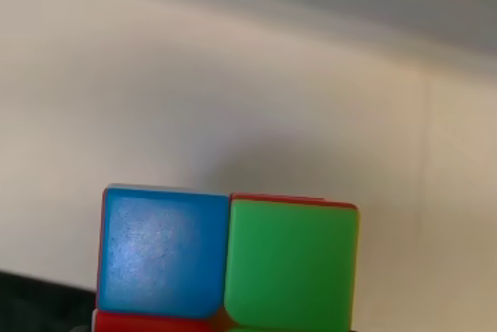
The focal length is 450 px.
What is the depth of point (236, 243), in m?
0.085
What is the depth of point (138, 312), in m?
0.085
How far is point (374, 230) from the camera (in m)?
0.212
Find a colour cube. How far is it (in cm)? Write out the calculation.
Position in the image: (227, 268)
Opposite edges: (97, 309), (349, 326)
Size in the image = sqrt((349 - 97)^2 + (326 - 309)^2) = 253 px
Actual size: about 4.8 cm
Distance from the camera = focal length * actual size / size in the image = 450 * 4.8 / 253 = 8.5 cm
